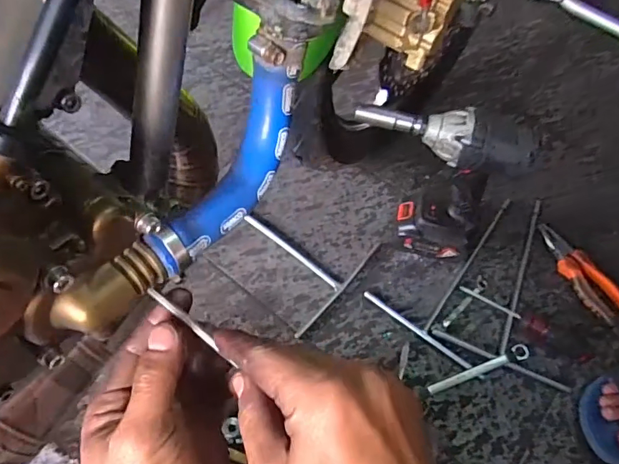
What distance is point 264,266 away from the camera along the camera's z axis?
690 mm

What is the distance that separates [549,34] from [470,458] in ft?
2.824

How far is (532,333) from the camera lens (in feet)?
2.146

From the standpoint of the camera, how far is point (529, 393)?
0.616m

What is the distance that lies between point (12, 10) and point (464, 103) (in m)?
0.842

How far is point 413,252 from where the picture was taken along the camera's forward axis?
714 mm

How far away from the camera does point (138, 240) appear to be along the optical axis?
0.813 feet

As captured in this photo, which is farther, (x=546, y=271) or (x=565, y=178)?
(x=565, y=178)

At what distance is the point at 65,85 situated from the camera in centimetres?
21.1

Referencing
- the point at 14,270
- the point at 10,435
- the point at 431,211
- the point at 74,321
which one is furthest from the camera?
the point at 431,211

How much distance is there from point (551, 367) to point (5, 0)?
698 mm

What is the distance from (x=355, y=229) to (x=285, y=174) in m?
0.149

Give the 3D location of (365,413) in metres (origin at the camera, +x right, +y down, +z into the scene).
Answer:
(0.024, 0.078, 0.201)

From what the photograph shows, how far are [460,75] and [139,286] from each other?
0.865m

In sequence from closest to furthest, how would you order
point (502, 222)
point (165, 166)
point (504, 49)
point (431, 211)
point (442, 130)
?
point (165, 166), point (442, 130), point (431, 211), point (502, 222), point (504, 49)

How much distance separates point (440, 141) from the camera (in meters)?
0.544

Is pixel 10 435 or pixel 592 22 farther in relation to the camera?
pixel 592 22

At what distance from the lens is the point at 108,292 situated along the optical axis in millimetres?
233

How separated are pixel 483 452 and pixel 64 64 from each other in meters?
0.605

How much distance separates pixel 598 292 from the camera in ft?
2.218

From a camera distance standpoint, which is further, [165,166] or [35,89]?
[165,166]

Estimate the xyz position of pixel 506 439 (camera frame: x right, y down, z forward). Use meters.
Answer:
(0.249, 0.263, 0.589)

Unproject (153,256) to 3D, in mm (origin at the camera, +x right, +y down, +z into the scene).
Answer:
(-82, 13, 248)
